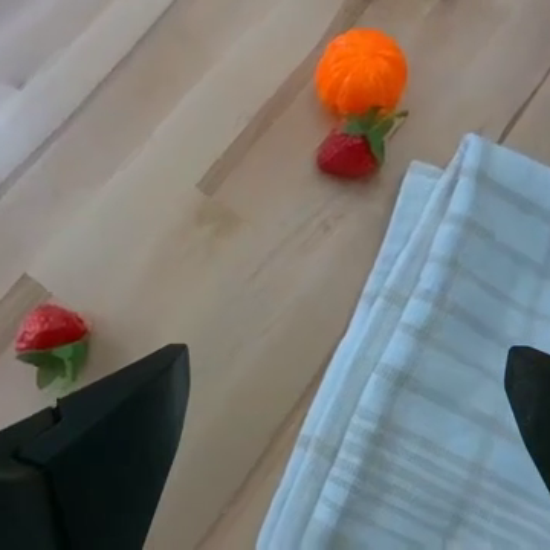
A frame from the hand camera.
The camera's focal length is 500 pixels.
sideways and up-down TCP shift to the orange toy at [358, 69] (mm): right by 18, up by 72
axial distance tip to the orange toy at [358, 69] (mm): 197
